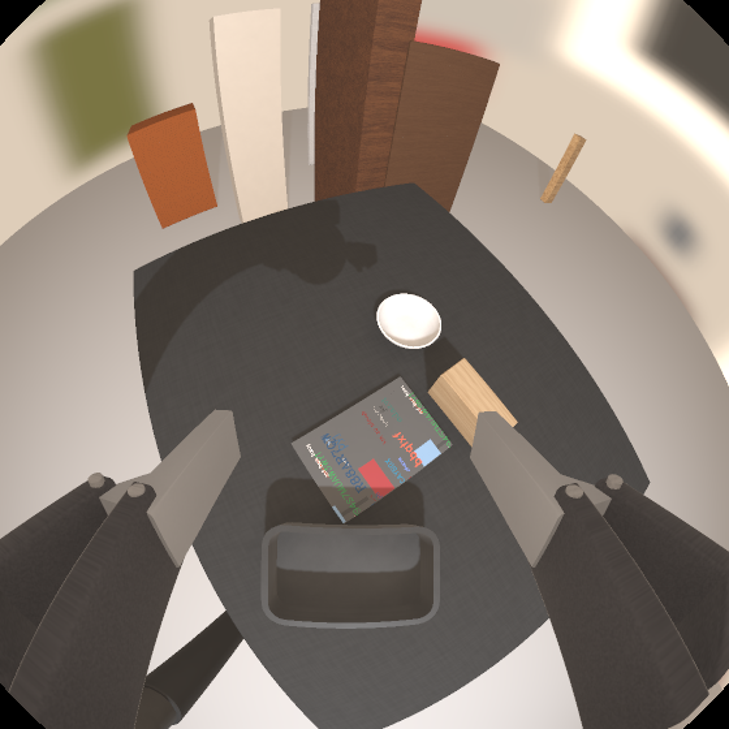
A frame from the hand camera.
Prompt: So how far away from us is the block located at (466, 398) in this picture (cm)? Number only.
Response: 38.0

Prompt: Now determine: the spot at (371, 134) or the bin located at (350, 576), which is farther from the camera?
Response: spot at (371, 134)

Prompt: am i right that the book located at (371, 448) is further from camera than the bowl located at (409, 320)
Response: No

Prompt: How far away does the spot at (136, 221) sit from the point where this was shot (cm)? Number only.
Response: 181.4

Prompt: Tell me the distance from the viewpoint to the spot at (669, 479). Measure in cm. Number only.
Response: 124.8

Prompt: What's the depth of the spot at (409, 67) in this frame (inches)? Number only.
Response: 27.3

